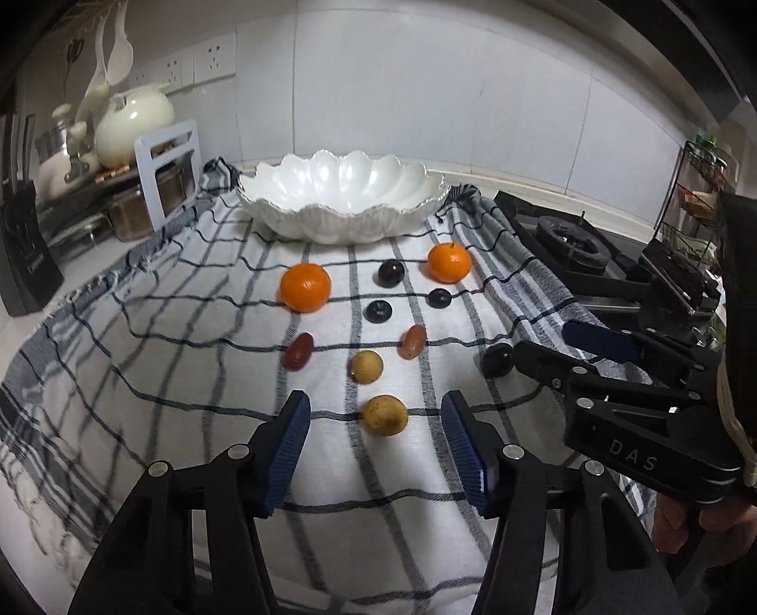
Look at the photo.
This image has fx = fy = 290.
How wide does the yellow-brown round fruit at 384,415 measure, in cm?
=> Around 2.8cm
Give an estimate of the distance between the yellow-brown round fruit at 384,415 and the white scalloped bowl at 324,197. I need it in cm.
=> Around 37.6cm
